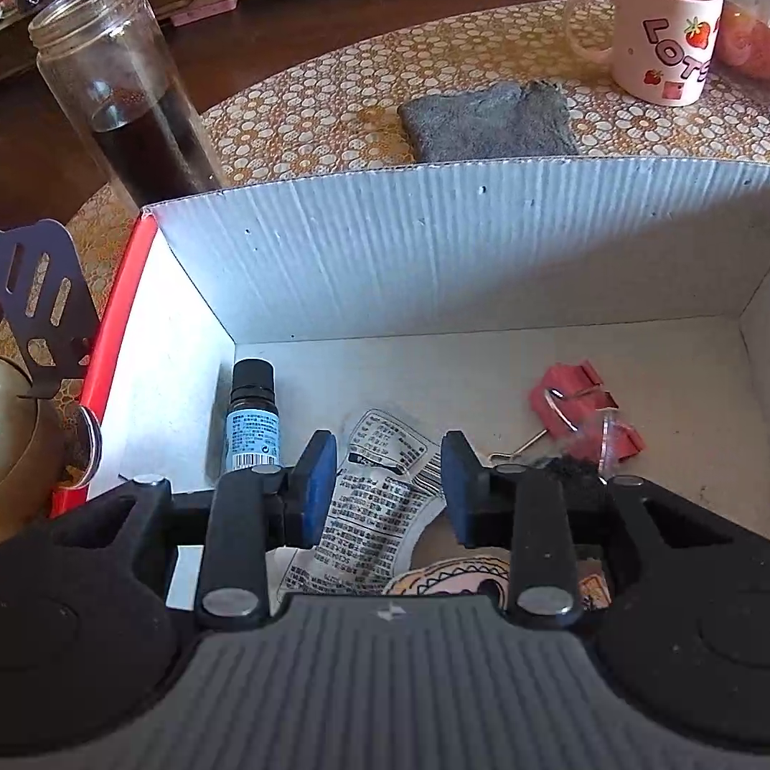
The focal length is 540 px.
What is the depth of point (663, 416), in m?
0.224
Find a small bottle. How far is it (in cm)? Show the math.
Position in the image: (252, 415)
Edges: (226, 416), (278, 413)
Size in pixels = sqrt((278 - 226)**2 + (416 - 413)**2) = 52 px
True size ~ 2.4 cm
Distance = focal length * true size / size in pixels = 540 * 2.4 / 52 = 24.9 cm
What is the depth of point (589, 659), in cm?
4.9
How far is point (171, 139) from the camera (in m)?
0.266
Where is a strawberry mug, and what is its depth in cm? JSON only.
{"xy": [667, 6], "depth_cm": 27.9}
